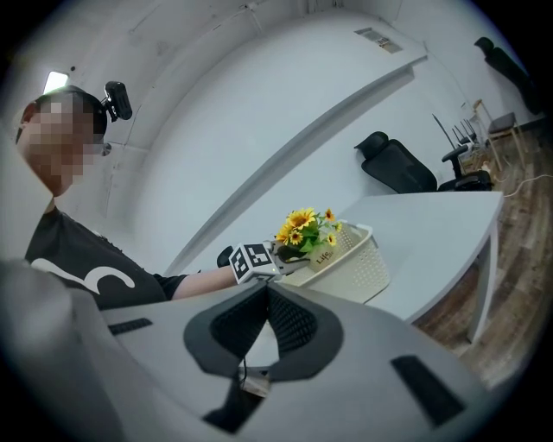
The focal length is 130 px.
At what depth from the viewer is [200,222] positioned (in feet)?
4.073

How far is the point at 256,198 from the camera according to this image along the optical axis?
1.194 meters

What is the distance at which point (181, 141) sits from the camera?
118.4 centimetres

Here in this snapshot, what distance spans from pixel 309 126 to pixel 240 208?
3.104ft

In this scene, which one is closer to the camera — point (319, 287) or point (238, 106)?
point (319, 287)

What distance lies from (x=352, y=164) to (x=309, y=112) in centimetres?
54.9

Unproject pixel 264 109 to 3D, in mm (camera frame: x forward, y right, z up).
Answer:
(933, -76, 961)

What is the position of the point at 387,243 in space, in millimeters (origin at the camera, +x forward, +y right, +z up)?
(344, 371, -75)

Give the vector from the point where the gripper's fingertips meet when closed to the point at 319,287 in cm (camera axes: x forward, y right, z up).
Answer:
(13.7, 10.1, -8.5)

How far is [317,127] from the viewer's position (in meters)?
0.961

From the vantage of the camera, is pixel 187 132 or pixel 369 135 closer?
pixel 369 135

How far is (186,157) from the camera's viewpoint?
1188 mm

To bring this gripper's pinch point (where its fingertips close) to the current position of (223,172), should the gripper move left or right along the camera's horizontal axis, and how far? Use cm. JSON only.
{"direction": "left", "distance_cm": 44.7}

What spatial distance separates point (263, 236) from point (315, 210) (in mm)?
544

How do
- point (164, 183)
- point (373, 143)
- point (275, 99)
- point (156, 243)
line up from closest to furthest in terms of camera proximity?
point (373, 143) → point (275, 99) → point (164, 183) → point (156, 243)

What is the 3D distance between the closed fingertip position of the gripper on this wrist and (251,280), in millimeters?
166

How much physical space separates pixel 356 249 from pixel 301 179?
37.39 inches

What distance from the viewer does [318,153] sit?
3.311ft

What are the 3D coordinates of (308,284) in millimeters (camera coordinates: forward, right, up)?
(242, 69, -130)

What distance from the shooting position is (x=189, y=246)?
142.3cm

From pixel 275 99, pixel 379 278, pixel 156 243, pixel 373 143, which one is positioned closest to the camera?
pixel 379 278

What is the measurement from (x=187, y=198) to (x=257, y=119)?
103.8cm

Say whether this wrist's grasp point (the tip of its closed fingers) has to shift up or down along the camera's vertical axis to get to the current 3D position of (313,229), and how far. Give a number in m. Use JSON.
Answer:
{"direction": "up", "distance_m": 0.028}

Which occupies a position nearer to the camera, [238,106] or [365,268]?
[365,268]

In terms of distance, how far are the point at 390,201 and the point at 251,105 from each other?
1298 mm

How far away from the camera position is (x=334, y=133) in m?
0.948

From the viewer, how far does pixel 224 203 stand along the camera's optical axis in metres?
1.146
